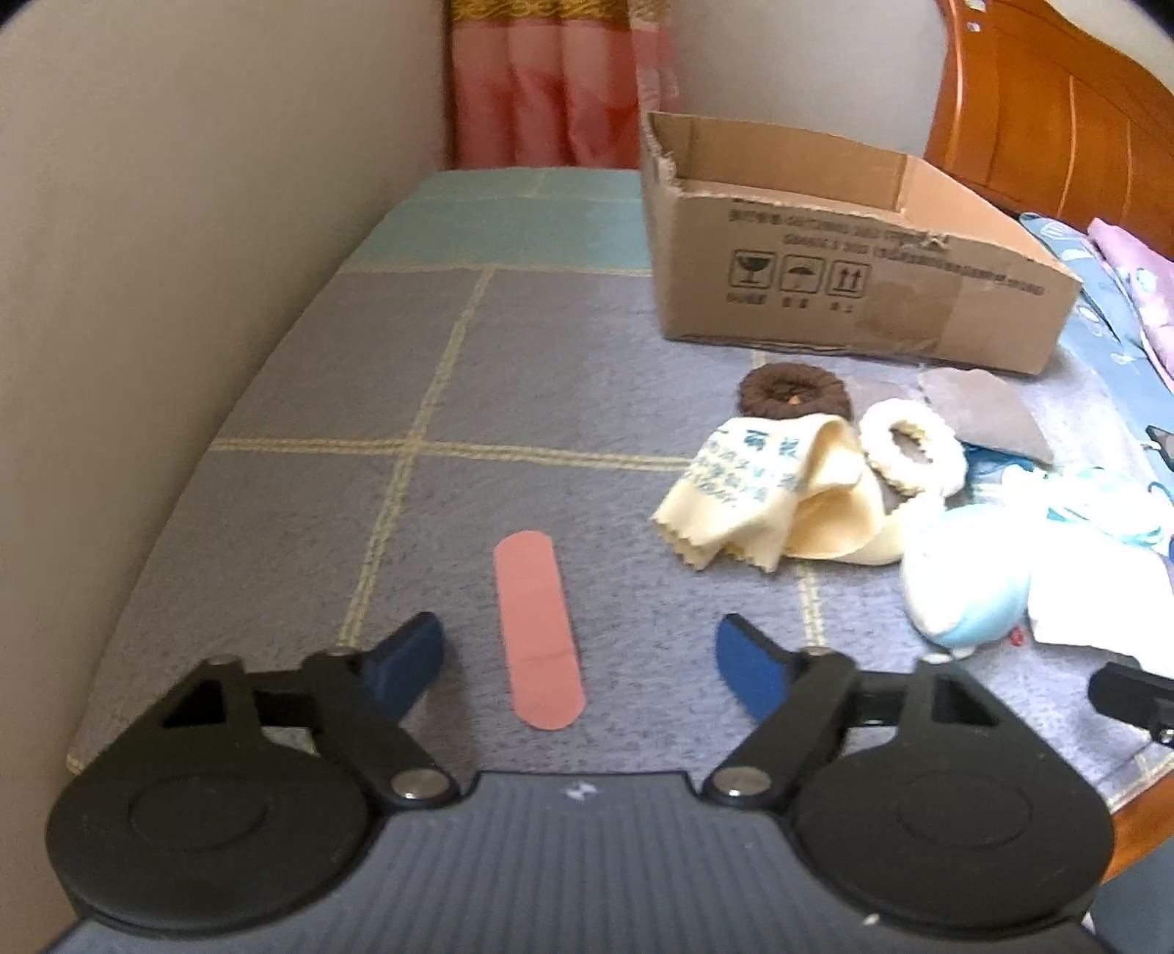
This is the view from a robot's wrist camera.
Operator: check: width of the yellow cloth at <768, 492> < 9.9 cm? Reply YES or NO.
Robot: YES
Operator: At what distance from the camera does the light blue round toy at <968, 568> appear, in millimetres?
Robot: 131
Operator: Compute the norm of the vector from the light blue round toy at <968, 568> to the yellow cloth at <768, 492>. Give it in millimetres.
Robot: 68
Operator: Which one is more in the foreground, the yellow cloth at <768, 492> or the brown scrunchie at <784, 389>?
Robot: yellow cloth
